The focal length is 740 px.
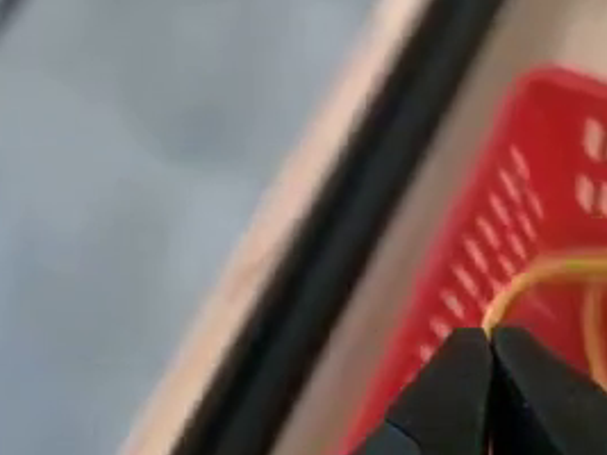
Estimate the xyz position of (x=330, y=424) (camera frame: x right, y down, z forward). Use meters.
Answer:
(0.009, 0.058, 0.217)

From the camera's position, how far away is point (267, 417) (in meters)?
0.21

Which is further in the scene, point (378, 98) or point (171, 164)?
point (171, 164)

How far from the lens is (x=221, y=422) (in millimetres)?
212

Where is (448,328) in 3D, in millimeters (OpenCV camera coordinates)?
(36, 25, 177)

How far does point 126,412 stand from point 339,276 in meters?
0.68

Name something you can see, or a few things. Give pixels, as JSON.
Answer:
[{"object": "thin yellow rubber band", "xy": [589, 283]}]

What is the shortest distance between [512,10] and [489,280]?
111 millimetres

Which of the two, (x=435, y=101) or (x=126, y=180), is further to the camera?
(x=126, y=180)

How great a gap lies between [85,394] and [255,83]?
1.396ft

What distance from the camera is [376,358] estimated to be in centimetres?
22.0

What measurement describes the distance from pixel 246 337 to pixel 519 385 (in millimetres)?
144

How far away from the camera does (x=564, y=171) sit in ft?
0.64

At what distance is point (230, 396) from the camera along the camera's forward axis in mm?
213

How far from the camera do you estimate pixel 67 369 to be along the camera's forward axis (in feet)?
2.94

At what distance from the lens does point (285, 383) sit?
0.21m

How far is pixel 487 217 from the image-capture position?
17.9 centimetres

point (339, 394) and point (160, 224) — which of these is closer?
point (339, 394)
